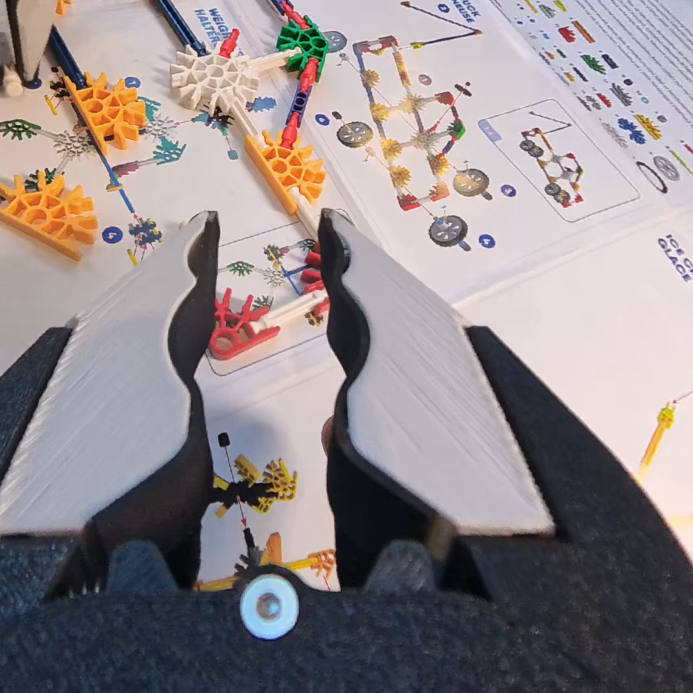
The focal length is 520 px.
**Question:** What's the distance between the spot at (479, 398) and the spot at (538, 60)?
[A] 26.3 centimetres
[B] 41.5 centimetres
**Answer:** [A]

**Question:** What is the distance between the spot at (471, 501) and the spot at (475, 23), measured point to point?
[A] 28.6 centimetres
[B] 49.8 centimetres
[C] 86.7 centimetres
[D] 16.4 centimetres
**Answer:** [A]

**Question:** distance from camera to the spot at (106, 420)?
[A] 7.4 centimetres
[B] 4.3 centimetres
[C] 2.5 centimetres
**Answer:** [A]

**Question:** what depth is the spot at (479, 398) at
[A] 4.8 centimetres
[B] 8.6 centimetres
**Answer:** [B]

